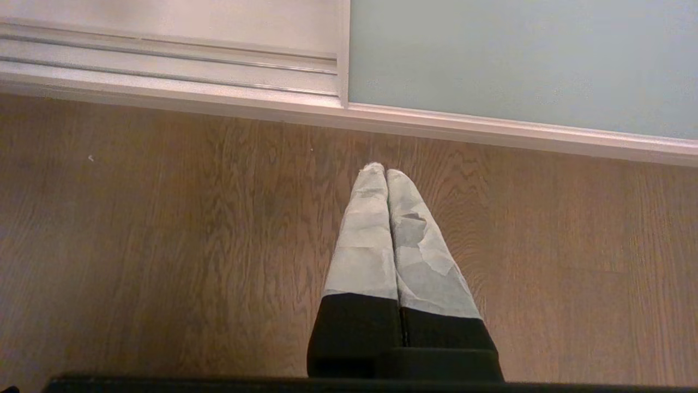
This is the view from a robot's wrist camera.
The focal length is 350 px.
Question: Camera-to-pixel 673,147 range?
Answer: 63.0 centimeters

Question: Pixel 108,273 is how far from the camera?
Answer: 62.0 centimeters

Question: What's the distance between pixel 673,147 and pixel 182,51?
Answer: 90.5 centimeters

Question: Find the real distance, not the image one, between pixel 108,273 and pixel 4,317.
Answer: 17.8 centimeters

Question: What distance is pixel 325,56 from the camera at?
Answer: 62.9 centimeters

